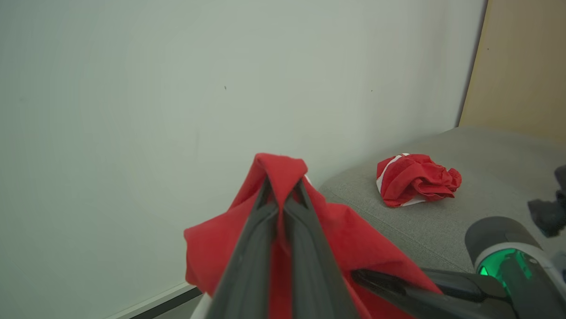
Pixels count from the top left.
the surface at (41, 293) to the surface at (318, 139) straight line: 80 cm.
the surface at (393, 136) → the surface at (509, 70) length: 58 cm.
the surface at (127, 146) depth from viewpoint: 46 cm.
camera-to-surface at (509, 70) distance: 96 cm.
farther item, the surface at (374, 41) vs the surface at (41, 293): The surface at (374, 41).
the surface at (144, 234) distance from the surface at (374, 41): 89 cm.
